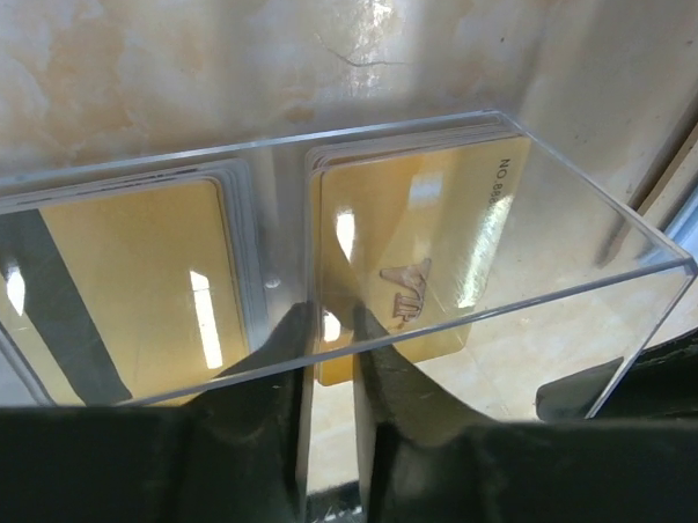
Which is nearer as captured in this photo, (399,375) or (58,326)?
(399,375)

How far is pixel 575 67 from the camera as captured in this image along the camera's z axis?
0.131 m

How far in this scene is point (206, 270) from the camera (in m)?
0.129

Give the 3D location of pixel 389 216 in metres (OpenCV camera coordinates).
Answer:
(0.010, -0.012, 0.131)

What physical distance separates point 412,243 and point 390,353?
41mm

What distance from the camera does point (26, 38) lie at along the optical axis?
0.086 m

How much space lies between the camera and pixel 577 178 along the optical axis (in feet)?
0.483

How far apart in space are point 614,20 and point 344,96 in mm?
71

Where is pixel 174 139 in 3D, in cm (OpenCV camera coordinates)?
(-3.8, -2.7, 10.8)

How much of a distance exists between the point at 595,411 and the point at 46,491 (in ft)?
0.445

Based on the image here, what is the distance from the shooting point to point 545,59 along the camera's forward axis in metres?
0.126

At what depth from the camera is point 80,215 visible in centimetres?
10.8

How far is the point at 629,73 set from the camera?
13.9 cm

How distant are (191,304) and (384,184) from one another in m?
0.061

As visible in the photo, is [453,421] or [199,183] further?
[199,183]

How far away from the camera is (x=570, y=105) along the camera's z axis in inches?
5.49

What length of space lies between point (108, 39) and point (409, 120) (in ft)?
0.228

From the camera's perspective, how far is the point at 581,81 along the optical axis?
0.135 metres

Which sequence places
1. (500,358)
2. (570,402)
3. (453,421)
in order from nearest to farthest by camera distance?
1. (453,421)
2. (570,402)
3. (500,358)

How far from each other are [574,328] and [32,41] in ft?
0.744

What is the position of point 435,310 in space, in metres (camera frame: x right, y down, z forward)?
(0.027, 0.015, 0.158)

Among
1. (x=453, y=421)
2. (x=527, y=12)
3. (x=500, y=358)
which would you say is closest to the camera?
(x=453, y=421)

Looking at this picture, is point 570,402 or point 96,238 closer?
point 96,238
